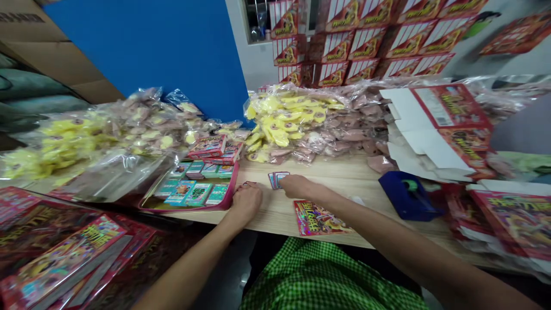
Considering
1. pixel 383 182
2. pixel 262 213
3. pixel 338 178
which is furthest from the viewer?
pixel 338 178

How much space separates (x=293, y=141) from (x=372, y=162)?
0.313 meters

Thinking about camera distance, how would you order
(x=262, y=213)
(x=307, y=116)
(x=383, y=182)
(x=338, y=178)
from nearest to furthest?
(x=262, y=213)
(x=383, y=182)
(x=338, y=178)
(x=307, y=116)

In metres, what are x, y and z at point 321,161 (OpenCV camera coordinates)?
(0.200, 0.034, 0.538)

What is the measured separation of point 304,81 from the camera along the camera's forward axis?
113.3 cm

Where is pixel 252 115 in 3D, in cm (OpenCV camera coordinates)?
(-7.6, -21.9, 55.5)

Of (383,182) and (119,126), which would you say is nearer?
(383,182)

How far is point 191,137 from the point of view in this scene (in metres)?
0.592

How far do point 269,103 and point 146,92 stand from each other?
0.509 meters

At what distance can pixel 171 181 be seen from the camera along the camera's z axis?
488 millimetres

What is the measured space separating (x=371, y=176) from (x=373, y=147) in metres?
0.172

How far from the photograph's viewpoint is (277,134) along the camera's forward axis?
1.802 ft

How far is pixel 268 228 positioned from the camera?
1.143 feet

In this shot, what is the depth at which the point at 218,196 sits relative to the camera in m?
0.405

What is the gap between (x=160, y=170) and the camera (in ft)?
1.606

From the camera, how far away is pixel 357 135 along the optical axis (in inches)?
21.21

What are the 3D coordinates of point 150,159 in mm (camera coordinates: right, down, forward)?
(-542, 26, 605)

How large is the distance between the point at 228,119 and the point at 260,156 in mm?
288

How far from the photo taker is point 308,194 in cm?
30.7

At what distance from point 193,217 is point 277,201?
247mm

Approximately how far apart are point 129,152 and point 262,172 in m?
0.565

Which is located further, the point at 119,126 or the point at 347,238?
the point at 119,126
